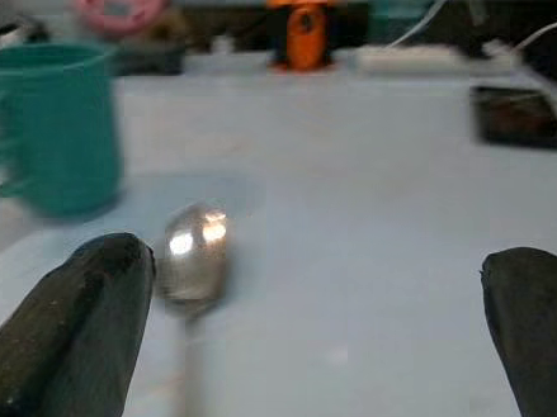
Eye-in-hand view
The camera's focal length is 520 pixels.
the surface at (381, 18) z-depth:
69 cm
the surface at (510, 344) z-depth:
9 cm
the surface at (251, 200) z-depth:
34 cm
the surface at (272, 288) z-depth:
26 cm
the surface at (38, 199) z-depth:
30 cm
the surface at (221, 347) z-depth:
22 cm
